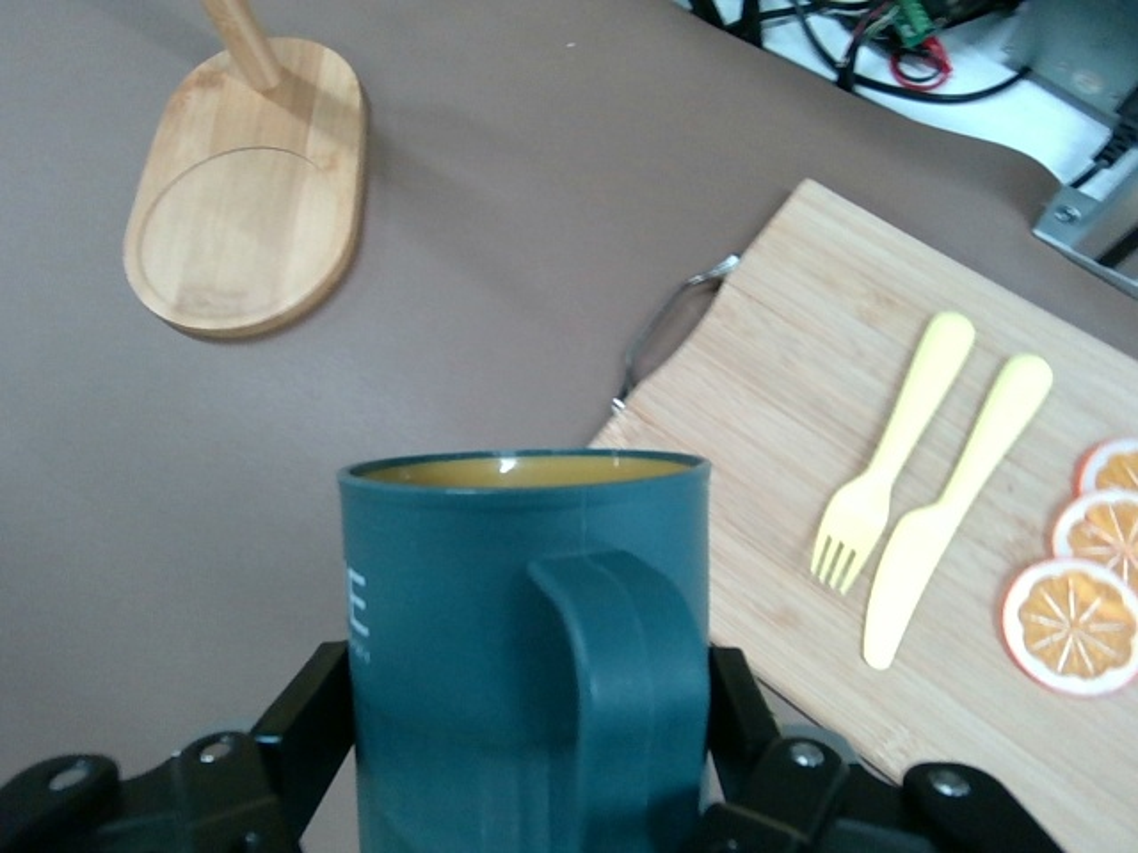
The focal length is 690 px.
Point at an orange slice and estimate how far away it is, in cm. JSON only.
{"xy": [1069, 608], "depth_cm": 29.8}
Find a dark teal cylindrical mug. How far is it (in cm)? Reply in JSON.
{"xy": [527, 587], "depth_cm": 10.6}
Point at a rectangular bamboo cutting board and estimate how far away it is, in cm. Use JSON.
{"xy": [779, 386], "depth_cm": 34.7}
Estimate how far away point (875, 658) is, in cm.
30.0
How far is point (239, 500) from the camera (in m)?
0.357
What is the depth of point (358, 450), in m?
0.364
